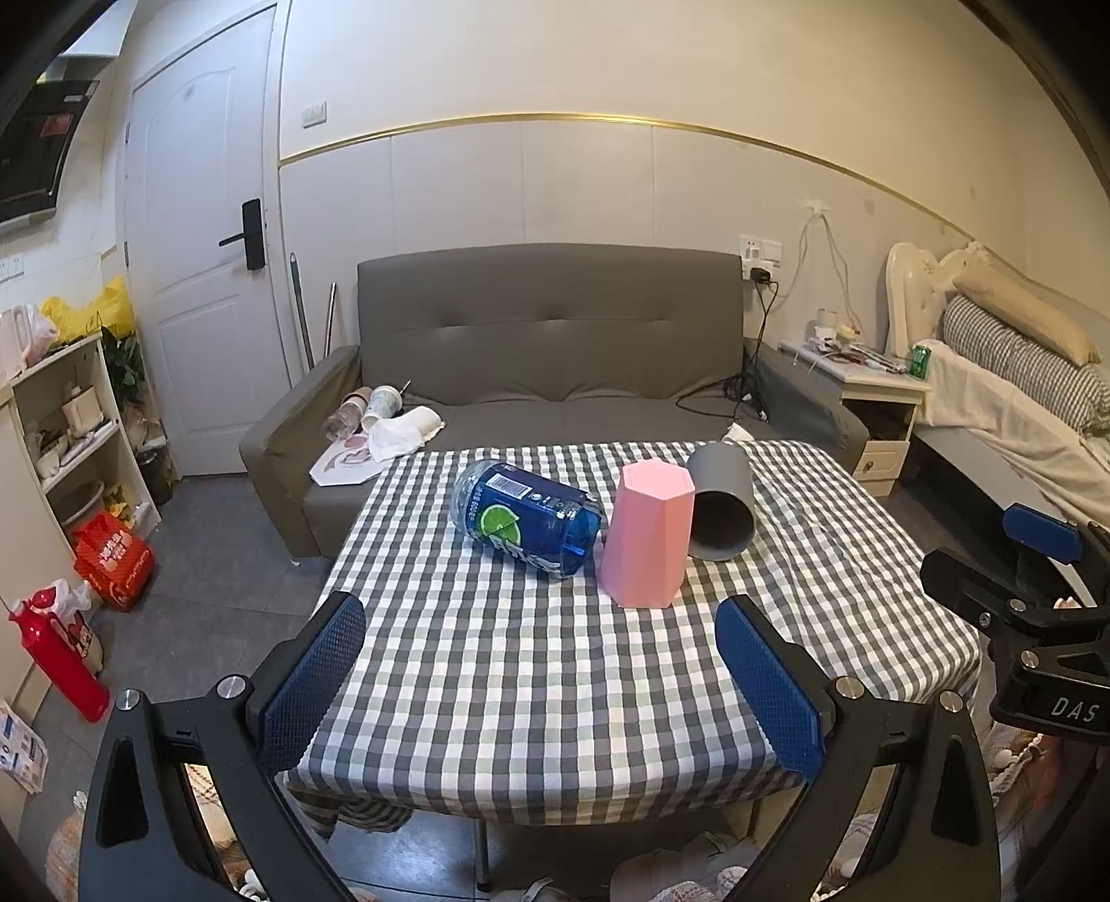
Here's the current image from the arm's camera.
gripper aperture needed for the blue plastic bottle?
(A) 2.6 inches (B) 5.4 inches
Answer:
(A) 2.6 inches
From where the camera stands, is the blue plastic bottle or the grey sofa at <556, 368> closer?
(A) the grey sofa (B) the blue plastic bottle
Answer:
(B) the blue plastic bottle
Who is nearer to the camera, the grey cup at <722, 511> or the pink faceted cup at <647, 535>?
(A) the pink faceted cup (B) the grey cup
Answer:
(A) the pink faceted cup
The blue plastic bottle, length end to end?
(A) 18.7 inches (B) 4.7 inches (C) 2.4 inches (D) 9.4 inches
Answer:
(B) 4.7 inches
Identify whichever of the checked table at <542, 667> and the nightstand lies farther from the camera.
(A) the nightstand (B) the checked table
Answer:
(A) the nightstand
